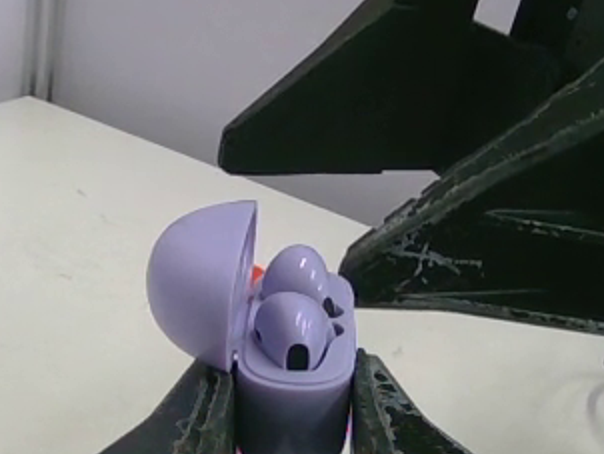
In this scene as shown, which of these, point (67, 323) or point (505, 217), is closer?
point (505, 217)

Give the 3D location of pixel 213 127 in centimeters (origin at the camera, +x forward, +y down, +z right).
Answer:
(89.4, -11.2, -10.1)

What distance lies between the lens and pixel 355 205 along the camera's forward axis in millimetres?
831

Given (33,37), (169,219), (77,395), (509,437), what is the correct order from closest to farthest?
(77,395) < (509,437) < (169,219) < (33,37)

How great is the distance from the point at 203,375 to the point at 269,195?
0.694m

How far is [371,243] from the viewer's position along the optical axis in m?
0.170

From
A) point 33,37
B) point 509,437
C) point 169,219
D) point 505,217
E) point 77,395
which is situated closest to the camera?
point 505,217

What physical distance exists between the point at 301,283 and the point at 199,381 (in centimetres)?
2.7

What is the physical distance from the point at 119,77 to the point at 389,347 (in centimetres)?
50.1

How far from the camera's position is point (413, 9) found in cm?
23.2

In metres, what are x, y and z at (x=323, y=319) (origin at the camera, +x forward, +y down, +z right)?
(0.138, 0.016, 0.004)

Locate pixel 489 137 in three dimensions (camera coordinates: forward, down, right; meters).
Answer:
(0.244, -0.027, 0.057)

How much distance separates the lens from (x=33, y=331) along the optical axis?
526mm

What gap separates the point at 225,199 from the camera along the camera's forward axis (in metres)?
0.788

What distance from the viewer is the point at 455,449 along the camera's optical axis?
0.315ft

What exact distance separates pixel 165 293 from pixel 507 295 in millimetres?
89

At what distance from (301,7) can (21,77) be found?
35.7cm

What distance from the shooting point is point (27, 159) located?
77.1 centimetres

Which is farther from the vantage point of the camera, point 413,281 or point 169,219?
point 169,219

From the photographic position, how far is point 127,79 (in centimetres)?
92.1

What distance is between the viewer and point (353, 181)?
82.7cm

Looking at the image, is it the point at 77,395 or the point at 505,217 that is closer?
the point at 505,217

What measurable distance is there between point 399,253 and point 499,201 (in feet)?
0.081
